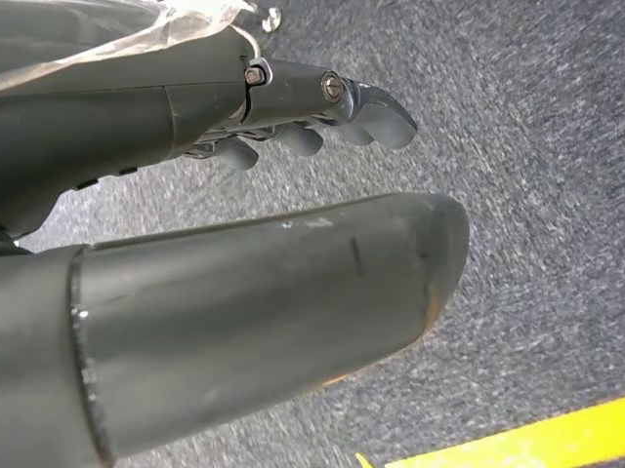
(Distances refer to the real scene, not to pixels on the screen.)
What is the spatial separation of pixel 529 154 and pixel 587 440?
0.407 meters

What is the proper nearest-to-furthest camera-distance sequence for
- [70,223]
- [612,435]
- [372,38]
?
1. [612,435]
2. [372,38]
3. [70,223]

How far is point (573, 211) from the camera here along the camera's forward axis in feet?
1.999

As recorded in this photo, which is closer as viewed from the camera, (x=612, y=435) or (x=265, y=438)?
(x=612, y=435)

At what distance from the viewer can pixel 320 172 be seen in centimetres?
83.7

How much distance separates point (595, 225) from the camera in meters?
0.594

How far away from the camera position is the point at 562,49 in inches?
25.25

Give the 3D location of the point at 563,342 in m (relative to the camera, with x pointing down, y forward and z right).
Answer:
(0.152, 0.597, 0.351)

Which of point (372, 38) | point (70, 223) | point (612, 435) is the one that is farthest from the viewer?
point (70, 223)

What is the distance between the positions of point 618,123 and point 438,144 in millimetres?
246

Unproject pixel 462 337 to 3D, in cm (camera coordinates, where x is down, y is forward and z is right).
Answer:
(16.4, 67.1, 23.5)

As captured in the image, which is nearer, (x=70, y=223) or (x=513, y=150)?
(x=513, y=150)

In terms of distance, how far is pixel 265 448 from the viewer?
0.839 m

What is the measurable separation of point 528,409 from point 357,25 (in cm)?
73.1

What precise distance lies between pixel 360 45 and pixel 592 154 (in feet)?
1.475

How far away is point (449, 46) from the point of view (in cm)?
73.2

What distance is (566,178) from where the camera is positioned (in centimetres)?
61.8

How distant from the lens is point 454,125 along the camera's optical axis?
71.3cm

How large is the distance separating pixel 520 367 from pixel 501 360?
0.026 m

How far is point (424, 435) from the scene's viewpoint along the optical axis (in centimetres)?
68.6

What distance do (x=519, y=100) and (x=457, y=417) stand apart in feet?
1.651

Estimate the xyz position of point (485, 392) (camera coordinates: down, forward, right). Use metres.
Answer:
(0.240, 0.643, 0.262)

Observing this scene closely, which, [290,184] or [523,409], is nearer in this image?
[523,409]
